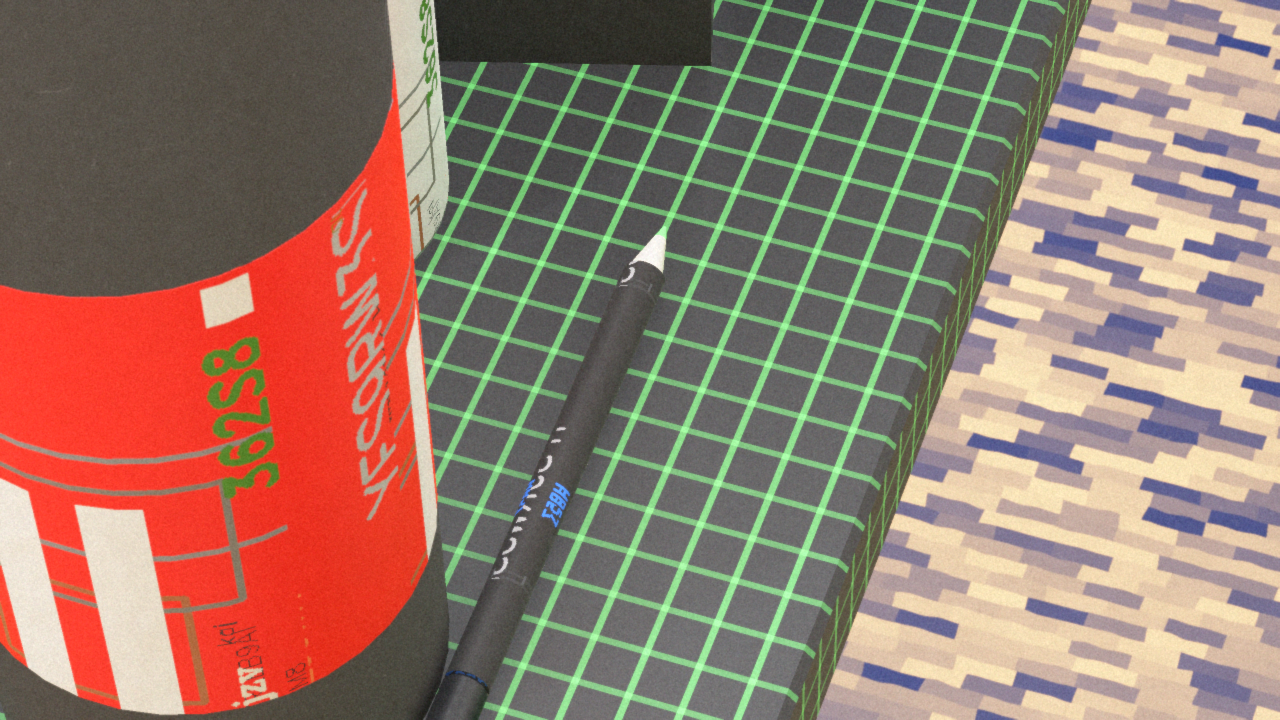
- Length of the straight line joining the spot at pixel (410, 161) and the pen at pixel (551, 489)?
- 7.5 centimeters
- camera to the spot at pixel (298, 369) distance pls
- 59.3 centimeters
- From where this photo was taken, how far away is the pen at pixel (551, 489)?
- 72.1 centimeters
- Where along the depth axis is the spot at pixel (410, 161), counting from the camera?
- 74.4 centimeters
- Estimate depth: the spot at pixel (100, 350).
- 57.3 centimeters
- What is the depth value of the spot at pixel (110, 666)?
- 64.3 centimeters
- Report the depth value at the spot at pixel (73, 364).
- 57.6 centimeters
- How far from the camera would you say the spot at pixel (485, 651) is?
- 69.8 centimeters
